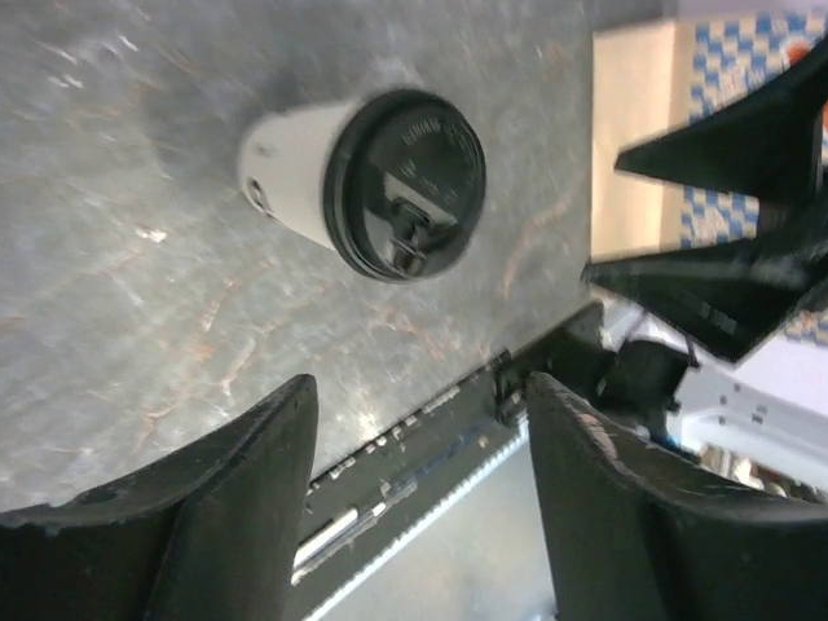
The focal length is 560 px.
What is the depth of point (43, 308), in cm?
26.4
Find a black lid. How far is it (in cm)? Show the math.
Position in the image: (404, 186)
Endpoints: (368, 274), (441, 99)
Apparent span = sqrt((441 - 368)**2 + (274 - 99)**2) = 190 px
Actual span ~ 8.4 cm
Depth = focal length * actual span / apparent span = 560 * 8.4 / 190 = 24.8 cm
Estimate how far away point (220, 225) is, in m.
0.316
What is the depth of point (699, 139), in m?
0.281
